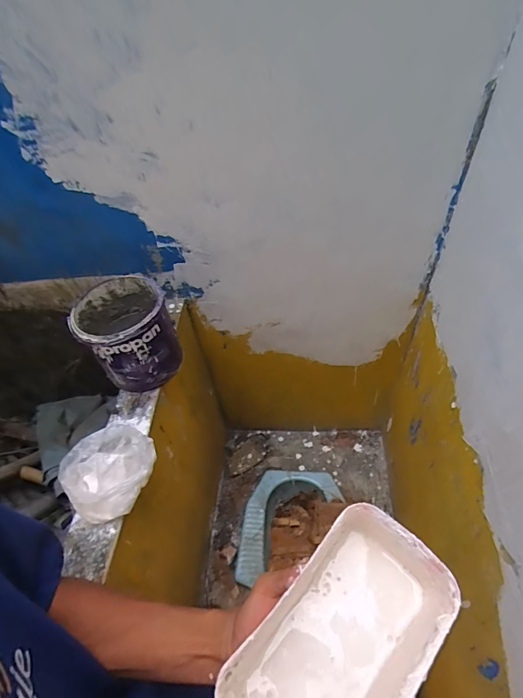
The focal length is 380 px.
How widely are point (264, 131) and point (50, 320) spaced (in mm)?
809

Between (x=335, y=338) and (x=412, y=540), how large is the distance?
31.17 inches

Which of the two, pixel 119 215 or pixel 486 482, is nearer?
pixel 486 482

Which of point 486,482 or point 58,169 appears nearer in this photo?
point 486,482

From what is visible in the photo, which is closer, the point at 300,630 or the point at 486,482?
the point at 300,630

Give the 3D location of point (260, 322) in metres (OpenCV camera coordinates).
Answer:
(-0.001, -0.073, 1.070)

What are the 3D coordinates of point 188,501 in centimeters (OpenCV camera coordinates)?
(-19.0, 39.4, 98.9)

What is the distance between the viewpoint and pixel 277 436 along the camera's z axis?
4.987 feet

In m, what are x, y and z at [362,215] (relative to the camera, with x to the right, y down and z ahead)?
(0.226, -0.299, 0.850)

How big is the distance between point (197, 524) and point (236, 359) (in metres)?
0.478

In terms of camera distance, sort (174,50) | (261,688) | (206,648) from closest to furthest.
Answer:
(261,688)
(206,648)
(174,50)

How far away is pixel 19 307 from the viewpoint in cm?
106.9

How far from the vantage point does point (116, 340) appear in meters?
0.701

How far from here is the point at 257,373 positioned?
48.16 inches

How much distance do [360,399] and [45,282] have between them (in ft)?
3.358

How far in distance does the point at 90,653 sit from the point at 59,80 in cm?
79.7

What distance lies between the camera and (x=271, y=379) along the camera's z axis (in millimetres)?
1249

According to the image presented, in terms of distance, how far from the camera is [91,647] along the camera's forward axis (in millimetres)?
343

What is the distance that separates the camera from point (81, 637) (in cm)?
34.3

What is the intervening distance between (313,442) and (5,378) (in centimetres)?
118.8

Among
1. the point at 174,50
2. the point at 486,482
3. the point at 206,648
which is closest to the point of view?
the point at 206,648

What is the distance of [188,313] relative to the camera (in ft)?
3.477

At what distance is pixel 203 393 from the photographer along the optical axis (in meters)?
1.219
